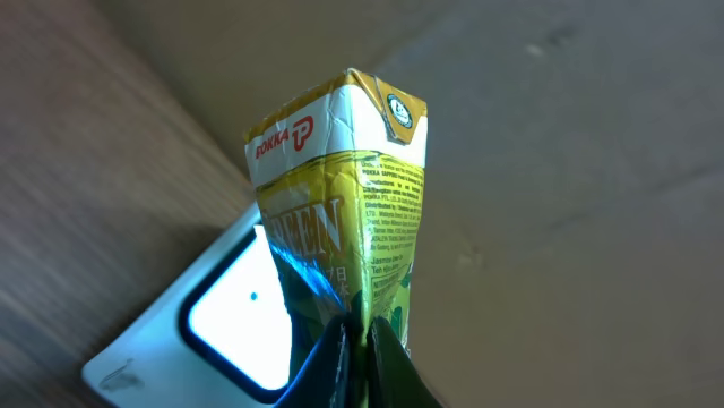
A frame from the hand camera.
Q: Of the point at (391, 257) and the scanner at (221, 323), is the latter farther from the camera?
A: Yep.
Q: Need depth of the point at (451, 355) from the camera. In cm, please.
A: 33.1 cm.
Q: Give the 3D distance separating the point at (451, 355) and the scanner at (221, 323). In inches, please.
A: 9.1 in.
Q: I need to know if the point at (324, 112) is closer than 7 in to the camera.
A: Yep.
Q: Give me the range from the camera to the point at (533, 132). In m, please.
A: 0.205 m.
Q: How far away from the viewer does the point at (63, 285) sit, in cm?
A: 19.3 cm.
